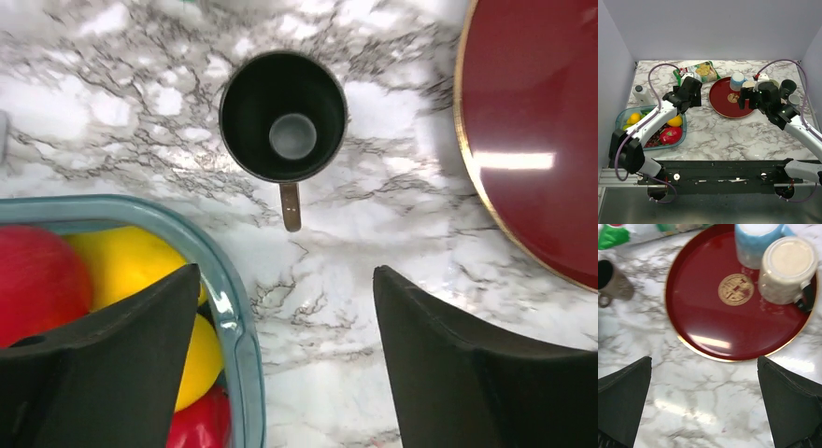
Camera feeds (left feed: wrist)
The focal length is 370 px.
- In the direction the gripper is pointing, how far off is the mug at (282, 116), in centimetres?
= 15.0
- What's the distance from the claw tips to the red plate at (533, 140), in centimetres?
= 22.3
- What distance along the pointing axis separates the jaws from the fruit tub at (234, 309), in centimetres?
= 1.5
- How big is the sideways gap from the hand to the mug at (282, 116), and which way, in centimetres? Use signs: + is left.
= +0.7
- Determine whether the gripper is lined up with the fruit tub at (234, 309) to a tolerance of 3 centimetres. Return a boolean.
= false
